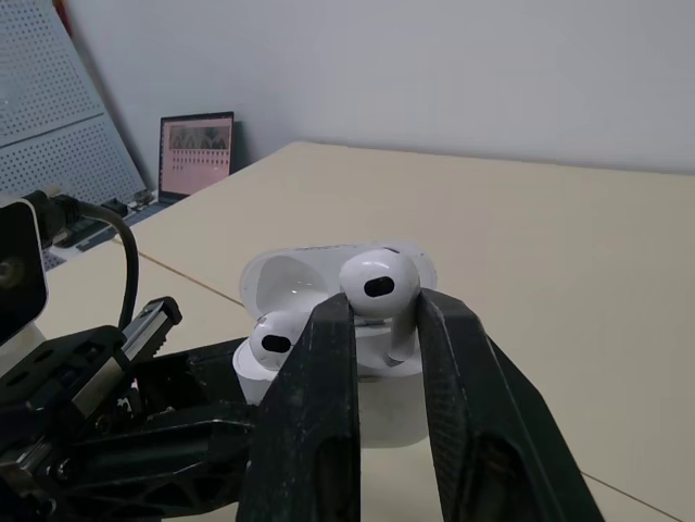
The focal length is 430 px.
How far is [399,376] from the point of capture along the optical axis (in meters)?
0.100

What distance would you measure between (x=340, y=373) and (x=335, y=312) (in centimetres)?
2.0

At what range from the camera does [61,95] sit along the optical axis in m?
1.121

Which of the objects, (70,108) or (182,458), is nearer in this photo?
(182,458)

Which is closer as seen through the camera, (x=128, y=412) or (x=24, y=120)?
(x=128, y=412)

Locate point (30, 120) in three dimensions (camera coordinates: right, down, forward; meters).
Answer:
(-0.836, -0.375, 1.091)

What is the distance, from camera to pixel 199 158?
96.1 cm

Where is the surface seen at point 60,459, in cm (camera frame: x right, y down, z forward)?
(-7.2, 4.8, 10.3)

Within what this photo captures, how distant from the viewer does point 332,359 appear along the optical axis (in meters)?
0.069

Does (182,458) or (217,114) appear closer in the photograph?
(182,458)

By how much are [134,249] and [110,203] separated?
1.035 m

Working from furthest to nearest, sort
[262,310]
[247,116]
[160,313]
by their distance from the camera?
[247,116] → [160,313] → [262,310]

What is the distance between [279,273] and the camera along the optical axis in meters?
0.119

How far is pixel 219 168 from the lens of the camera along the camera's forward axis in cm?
92.6

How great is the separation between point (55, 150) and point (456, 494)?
4.564ft

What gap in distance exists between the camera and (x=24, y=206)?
0.414 ft

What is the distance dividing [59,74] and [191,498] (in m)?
1.369

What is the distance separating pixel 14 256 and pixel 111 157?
1.295 meters

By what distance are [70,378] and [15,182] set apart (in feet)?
4.228

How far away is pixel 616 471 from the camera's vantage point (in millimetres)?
227

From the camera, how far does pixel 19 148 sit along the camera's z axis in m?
1.087

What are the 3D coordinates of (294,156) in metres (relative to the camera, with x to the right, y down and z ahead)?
(-0.104, -0.201, 0.794)

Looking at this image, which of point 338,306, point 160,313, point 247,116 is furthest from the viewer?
point 247,116
